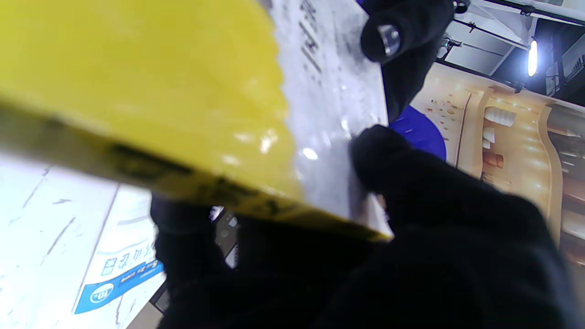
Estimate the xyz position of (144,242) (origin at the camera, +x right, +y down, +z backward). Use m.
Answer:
(-0.195, 0.107, -0.342)

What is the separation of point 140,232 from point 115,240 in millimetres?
37

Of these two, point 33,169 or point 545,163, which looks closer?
point 33,169

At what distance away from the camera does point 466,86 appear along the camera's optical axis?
2.157 feet

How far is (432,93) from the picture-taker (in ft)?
2.14

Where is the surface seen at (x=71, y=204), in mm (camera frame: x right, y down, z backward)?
(-195, 36, -225)

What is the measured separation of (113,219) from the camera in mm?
274

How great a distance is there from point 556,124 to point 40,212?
37.14 inches

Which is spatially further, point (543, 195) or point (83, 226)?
point (543, 195)

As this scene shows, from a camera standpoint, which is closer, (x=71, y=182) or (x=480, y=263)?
(x=480, y=263)

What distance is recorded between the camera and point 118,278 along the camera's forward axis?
321mm

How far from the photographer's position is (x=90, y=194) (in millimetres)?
238

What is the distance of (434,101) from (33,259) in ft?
2.56

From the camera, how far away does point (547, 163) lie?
0.54 metres

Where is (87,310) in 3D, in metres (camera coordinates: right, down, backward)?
(-0.236, 0.174, -0.292)

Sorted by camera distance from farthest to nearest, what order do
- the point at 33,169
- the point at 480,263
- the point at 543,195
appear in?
the point at 543,195
the point at 33,169
the point at 480,263

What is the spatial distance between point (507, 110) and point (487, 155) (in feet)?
0.53

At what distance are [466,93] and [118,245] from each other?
0.81 m

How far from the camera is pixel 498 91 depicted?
25.29 inches

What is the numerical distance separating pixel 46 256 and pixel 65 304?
0.08 metres

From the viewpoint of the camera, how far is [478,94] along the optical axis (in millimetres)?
642

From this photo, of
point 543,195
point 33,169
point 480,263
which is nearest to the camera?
point 480,263

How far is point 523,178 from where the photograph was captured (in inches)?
20.59
